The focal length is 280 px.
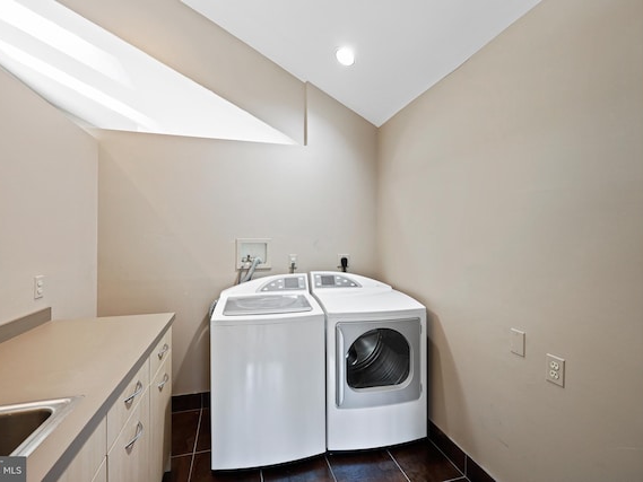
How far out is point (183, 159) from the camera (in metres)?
2.14

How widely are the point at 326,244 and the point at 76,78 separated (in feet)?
8.04

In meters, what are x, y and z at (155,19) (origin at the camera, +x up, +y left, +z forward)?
(1.67, 1.26, 2.07)

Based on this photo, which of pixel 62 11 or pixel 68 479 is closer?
pixel 68 479

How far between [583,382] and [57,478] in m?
1.60

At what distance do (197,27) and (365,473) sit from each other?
3287 millimetres

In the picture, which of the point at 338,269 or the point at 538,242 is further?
the point at 338,269

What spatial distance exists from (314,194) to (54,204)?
1716 mm

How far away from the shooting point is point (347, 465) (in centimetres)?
165

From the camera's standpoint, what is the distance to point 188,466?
1611 millimetres

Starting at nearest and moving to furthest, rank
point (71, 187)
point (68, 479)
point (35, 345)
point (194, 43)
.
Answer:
point (68, 479) → point (35, 345) → point (71, 187) → point (194, 43)

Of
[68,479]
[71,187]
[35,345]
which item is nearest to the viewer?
[68,479]

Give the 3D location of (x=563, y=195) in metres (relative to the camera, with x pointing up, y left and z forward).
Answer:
(0.18, -0.93, 1.14)

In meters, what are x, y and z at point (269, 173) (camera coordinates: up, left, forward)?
(0.56, 0.44, 2.32)

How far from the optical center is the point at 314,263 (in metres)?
2.44

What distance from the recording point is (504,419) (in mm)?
1399

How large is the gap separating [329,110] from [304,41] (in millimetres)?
580

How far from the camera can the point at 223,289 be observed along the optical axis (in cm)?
223

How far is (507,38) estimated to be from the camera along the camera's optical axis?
1.36 m

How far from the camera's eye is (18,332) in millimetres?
1248

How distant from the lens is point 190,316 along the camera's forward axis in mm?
2171

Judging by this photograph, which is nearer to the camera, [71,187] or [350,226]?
[71,187]

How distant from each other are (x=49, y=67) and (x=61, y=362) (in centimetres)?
244
